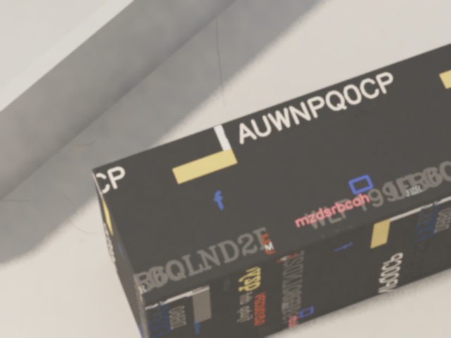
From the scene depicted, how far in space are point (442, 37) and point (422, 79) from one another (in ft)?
0.388

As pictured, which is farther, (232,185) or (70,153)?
(70,153)

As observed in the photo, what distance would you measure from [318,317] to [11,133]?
0.159 metres

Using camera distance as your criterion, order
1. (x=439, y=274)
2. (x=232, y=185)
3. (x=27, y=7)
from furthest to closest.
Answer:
(x=27, y=7) → (x=439, y=274) → (x=232, y=185)

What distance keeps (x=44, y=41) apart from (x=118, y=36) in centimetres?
7.2

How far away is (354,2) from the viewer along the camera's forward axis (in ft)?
2.842

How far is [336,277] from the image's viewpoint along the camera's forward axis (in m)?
0.760

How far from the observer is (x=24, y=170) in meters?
0.821

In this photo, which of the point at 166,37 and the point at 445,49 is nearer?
the point at 445,49

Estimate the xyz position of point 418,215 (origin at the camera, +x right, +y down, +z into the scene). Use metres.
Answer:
(0.079, 0.019, 0.731)

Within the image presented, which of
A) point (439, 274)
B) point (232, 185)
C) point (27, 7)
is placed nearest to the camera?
point (232, 185)

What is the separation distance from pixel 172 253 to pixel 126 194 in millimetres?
32

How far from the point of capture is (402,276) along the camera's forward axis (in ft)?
2.594

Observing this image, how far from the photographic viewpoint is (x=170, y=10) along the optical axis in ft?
2.686

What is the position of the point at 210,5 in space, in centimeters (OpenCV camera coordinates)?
(-0.7, -7.8, 84.9)

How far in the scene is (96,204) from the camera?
824mm

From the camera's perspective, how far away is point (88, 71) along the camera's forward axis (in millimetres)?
798

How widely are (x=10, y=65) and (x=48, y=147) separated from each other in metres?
0.053

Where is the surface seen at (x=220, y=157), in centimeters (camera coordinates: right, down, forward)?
(-0.2, -0.5, 73.0)

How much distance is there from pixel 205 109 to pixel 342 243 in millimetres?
143

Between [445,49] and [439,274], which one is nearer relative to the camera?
[445,49]

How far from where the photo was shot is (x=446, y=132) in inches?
28.87

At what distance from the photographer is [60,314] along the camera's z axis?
801 millimetres
